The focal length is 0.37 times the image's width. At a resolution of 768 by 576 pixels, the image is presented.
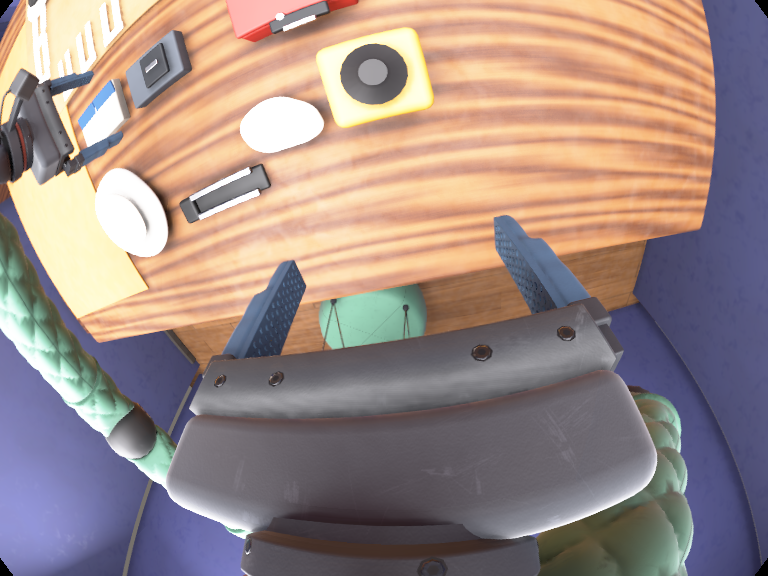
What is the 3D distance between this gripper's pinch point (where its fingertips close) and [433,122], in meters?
0.271

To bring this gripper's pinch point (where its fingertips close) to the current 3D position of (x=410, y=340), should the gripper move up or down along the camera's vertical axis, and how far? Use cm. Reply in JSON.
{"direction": "down", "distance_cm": 3.2}

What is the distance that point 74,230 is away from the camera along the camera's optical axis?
39.8 cm

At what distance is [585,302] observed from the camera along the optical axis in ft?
0.239

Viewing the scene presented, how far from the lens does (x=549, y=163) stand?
34.4 cm

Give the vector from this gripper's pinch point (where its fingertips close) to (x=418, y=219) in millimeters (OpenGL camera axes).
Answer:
(46, 83, -260)

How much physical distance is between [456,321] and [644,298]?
128.9cm

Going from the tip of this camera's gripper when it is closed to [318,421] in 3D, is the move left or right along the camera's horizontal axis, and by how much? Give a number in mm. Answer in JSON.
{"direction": "left", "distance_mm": 19}

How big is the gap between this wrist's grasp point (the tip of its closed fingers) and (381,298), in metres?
1.036

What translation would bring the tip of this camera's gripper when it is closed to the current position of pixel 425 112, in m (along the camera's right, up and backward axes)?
(0.049, 0.210, -0.166)

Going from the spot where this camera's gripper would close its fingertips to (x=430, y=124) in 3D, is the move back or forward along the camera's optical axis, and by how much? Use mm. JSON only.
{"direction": "forward", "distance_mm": 176}

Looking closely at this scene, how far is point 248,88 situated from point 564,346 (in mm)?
438

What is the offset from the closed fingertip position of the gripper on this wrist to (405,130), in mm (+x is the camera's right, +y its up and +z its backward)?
(23, 189, -183)

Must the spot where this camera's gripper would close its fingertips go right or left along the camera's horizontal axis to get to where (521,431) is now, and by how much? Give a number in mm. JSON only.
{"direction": "right", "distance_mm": 19}

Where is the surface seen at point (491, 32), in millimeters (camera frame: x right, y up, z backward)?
(139, 330, -240)

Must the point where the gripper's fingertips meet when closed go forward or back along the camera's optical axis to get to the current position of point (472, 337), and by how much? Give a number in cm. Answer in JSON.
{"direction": "back", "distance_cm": 8.9}

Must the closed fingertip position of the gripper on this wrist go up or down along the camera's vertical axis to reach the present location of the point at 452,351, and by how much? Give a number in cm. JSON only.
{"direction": "down", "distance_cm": 3.3}

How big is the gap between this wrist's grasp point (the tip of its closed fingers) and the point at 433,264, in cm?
31.6

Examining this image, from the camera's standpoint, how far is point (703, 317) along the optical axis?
742 mm

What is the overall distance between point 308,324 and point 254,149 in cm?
133.6
